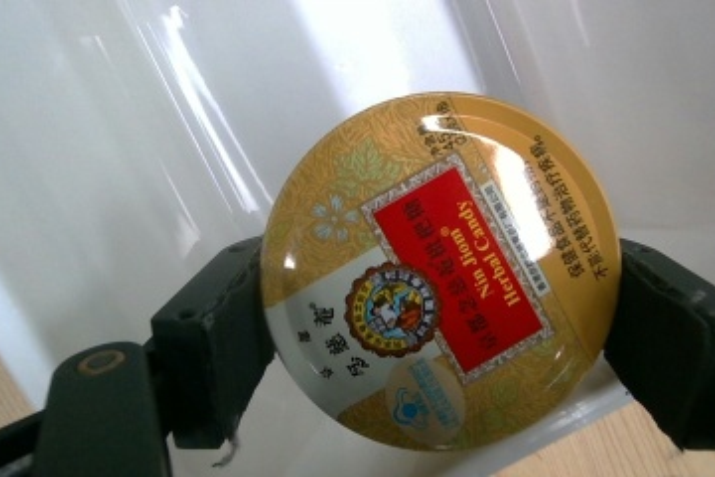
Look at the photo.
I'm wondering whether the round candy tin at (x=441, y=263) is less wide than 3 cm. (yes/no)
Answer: no
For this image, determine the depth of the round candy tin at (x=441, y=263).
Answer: about 7.9 cm
